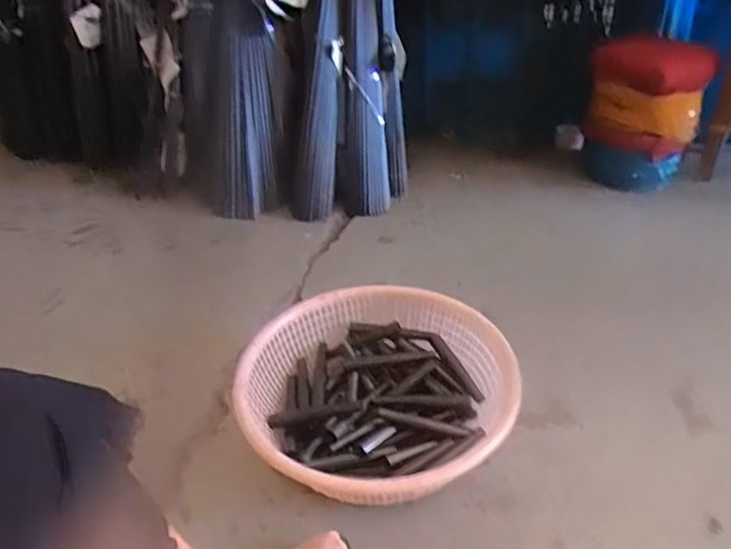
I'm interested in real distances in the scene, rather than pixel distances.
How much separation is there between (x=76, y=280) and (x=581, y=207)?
1261 mm

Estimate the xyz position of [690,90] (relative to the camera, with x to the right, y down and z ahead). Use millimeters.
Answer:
(732, -414, 1360)

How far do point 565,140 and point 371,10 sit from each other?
0.687 m

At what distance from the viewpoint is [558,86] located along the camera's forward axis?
1.821m

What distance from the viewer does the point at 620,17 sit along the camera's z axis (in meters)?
1.595

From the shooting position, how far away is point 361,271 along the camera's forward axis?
4.355 ft

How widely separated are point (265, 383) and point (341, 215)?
26.59 inches

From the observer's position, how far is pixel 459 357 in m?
0.993

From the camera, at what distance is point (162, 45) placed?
4.561 ft

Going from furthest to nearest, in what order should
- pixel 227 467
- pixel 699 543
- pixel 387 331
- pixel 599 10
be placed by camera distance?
1. pixel 599 10
2. pixel 387 331
3. pixel 227 467
4. pixel 699 543

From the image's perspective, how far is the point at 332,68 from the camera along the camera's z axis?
147.1 cm

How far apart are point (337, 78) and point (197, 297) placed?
2.069 feet

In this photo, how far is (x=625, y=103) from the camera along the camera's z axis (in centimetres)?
143.7

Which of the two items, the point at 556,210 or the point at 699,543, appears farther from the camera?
the point at 556,210

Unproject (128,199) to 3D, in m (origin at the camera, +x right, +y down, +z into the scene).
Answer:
(-0.611, -0.194, 1.561)

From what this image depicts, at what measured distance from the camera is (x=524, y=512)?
2.699 feet

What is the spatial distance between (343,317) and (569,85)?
1.194 meters

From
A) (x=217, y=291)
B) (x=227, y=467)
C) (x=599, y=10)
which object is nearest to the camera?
(x=227, y=467)

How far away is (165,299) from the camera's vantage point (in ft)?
4.697

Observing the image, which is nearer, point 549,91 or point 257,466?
point 257,466

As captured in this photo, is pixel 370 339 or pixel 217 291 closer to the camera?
pixel 370 339

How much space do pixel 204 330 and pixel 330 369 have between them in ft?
1.603

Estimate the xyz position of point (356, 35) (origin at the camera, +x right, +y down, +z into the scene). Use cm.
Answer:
(-2.1, -58.6, 148.2)
